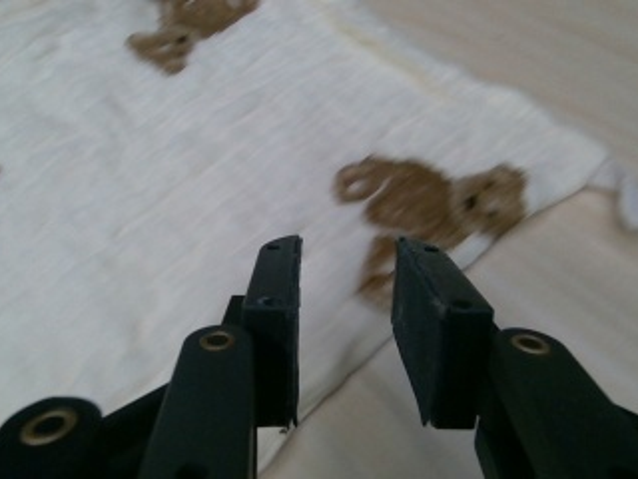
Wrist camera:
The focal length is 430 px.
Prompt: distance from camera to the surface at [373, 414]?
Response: 5.3 in

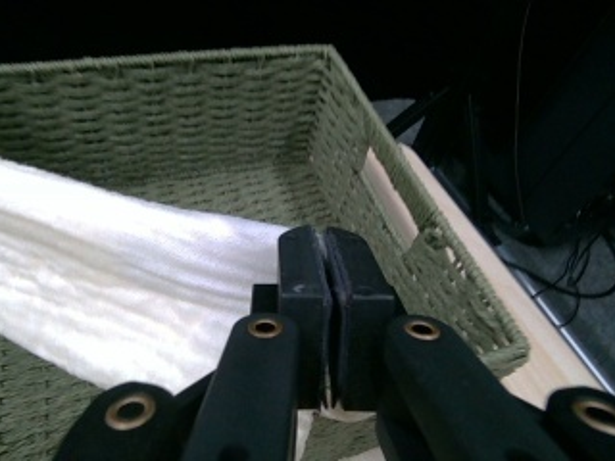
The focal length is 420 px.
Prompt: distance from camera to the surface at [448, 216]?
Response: 16.2 in

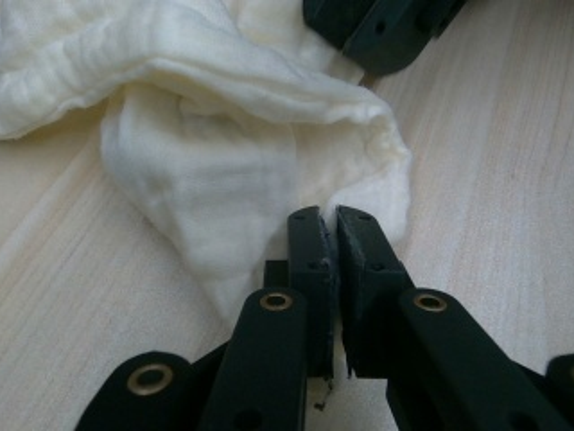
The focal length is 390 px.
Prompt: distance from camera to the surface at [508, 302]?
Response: 4.4 in

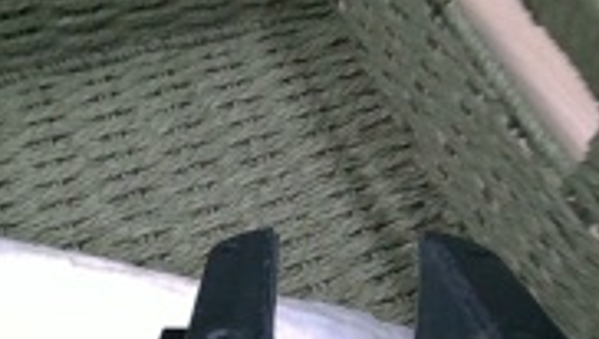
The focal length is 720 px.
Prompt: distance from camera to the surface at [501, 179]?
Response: 9.2 in

